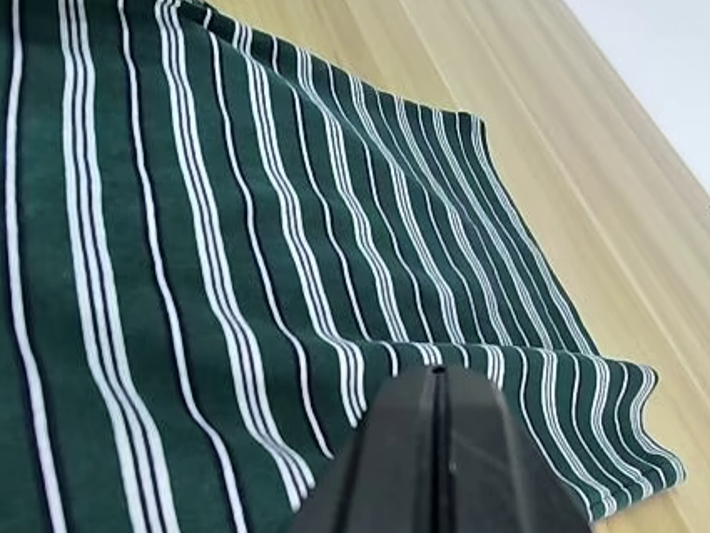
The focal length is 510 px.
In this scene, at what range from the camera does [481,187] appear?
14.42 inches

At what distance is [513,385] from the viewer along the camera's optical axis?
245 mm

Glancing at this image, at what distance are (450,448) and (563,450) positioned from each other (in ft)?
0.68

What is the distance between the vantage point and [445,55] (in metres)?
0.47

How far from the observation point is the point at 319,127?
0.972ft

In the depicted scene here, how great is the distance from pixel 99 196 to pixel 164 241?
2.6cm

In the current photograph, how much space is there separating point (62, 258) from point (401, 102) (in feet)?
0.90

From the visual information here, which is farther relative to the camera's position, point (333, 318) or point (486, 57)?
point (486, 57)

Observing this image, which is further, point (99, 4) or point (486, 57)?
point (486, 57)

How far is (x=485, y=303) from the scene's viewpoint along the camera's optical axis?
0.28 m

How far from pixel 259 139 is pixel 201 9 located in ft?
0.25

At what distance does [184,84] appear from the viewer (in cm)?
25.2

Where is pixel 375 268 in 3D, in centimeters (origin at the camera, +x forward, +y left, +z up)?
(24.9, -1.0, -0.1)

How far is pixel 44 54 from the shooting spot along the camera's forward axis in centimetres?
21.9

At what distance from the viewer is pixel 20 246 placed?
16.3 cm

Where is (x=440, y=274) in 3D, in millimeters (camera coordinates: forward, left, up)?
(277, -47, -5)

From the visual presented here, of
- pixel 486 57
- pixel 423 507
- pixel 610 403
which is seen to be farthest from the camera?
pixel 486 57

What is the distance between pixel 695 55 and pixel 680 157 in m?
0.12

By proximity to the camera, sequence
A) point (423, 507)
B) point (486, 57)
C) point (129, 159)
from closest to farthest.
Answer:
1. point (423, 507)
2. point (129, 159)
3. point (486, 57)

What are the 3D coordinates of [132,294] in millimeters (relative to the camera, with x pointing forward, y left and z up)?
(171, 72, -10)

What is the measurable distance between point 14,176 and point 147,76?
86 mm

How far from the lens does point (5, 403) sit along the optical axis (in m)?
0.13
